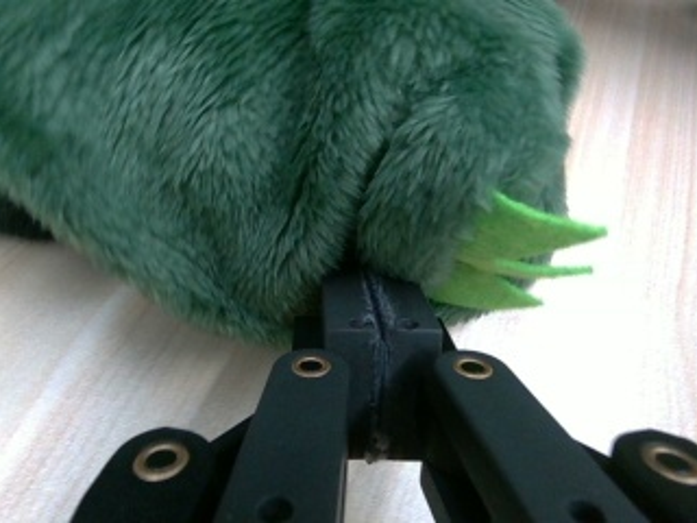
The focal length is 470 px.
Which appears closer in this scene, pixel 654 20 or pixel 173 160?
pixel 173 160

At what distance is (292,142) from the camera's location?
9.6 centimetres

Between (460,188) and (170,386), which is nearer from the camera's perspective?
(460,188)

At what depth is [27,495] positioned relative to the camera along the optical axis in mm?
94

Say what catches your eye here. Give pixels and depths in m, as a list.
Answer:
- plush toy [240, 140]: 0.094 m

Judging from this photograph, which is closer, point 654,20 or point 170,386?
point 170,386

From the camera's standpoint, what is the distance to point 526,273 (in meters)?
0.091

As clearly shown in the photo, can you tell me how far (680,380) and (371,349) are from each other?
0.348ft

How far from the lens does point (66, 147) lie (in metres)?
0.093

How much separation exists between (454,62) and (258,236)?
0.048 metres

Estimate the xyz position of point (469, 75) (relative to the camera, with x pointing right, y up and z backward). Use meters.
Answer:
(0.020, 0.030, -0.078)

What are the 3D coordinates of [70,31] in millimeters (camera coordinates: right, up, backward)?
(-55, 45, -90)

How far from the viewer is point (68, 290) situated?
11.6 cm

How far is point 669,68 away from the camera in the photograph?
20.7 centimetres

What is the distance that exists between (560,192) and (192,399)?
0.299 ft

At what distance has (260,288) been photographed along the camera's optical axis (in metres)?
0.087

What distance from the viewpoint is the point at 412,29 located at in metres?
0.076

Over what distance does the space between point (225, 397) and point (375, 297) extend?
0.165 feet
